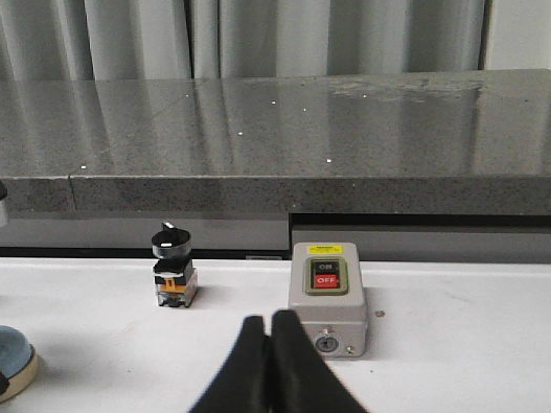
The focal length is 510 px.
Distance of the grey box seen at 328,311 from the lens? Reply in plain English. -> Relative to the camera, the grey box seen at 328,311 sits at a depth of 37.9 centimeters.
Range to the spot at pixel 521,361? Reply in plain English. -> In this image, the depth of the spot at pixel 521,361 is roughly 38.9 centimeters.
How far is the spot at pixel 521,361 to the grey box seen at 328,311? Reply in plain English. -> The segment joining the spot at pixel 521,361 and the grey box seen at 328,311 has a length of 14.9 centimeters.
Judging from the image, how far is the spot at pixel 317,173 from the spot at pixel 474,237? Reply in plain English. -> Measured point to point, the spot at pixel 317,173 and the spot at pixel 474,237 are 16.9 centimeters apart.
